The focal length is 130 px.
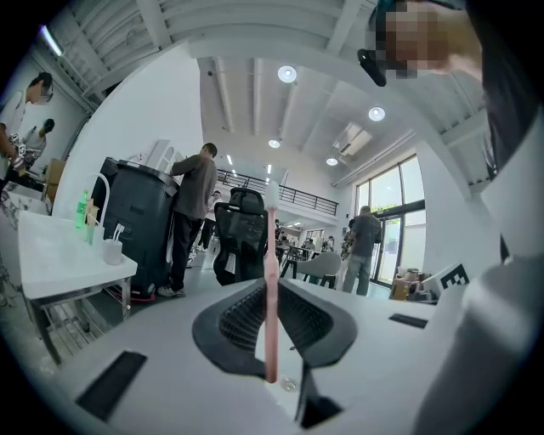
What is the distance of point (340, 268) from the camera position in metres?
0.930

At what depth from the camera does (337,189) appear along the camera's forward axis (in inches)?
257.57

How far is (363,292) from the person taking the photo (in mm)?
1440

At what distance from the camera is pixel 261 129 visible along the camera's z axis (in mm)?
6063

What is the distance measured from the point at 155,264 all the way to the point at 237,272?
28.37 inches

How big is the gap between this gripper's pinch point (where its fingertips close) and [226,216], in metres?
0.900

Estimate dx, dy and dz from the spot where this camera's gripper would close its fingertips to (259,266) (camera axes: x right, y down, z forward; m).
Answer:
(-0.099, 0.327, 0.840)

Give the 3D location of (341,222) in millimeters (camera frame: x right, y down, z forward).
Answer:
(3464, 252, 5906)

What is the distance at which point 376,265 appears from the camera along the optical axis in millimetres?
3673

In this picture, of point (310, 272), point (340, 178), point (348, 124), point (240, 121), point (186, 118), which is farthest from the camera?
point (340, 178)

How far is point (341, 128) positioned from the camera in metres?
4.423

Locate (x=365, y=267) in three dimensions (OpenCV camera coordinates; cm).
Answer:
(131.1, 69.8, 148.0)

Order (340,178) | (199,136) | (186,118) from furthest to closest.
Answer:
(340,178) > (199,136) > (186,118)

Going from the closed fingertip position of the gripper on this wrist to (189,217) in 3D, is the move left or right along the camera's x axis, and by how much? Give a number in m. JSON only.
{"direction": "left", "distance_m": 0.735}

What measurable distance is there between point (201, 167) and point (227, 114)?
6150 millimetres

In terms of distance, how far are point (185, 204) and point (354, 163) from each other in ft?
22.586

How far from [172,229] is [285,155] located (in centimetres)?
654.0

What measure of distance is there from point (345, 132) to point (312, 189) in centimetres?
304.8

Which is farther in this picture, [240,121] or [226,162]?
[226,162]

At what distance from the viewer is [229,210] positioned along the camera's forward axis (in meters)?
0.907

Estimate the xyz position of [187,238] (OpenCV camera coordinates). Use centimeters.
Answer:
(-77.0, 19.5, 104.7)

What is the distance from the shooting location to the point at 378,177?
4547 millimetres

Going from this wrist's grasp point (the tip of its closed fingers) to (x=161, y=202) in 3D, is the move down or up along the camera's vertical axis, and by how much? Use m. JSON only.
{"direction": "up", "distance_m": 0.166}

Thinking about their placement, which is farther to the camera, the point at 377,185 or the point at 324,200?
the point at 324,200

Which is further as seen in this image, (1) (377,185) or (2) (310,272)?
(1) (377,185)

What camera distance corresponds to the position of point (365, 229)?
1536 mm

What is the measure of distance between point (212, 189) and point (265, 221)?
0.764 m
